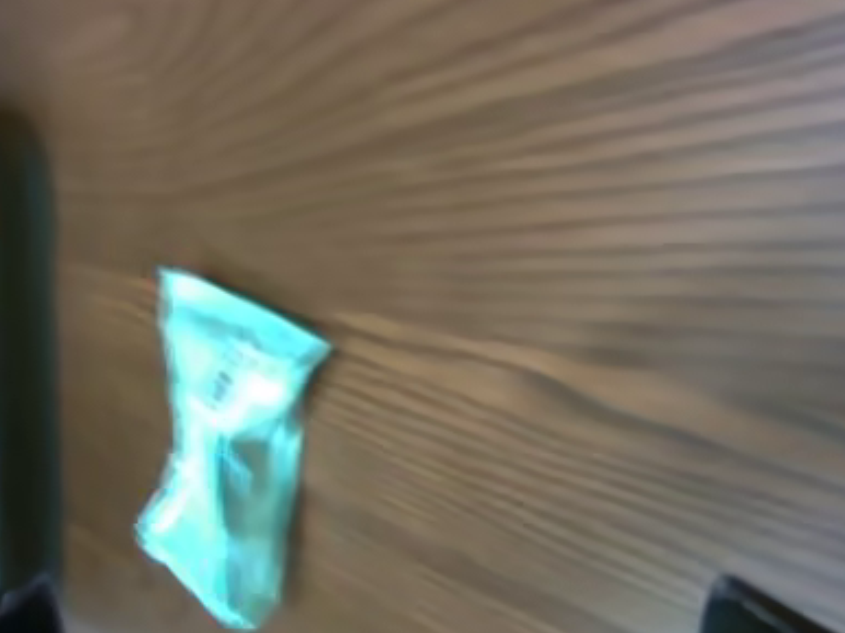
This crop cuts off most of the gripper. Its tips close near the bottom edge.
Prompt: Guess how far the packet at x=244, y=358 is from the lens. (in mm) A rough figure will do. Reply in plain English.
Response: It's roughly 251 millimetres from the lens.

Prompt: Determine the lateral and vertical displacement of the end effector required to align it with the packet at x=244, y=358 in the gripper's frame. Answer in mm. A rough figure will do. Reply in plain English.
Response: The gripper should go 48 millimetres to the left and 35 millimetres down.

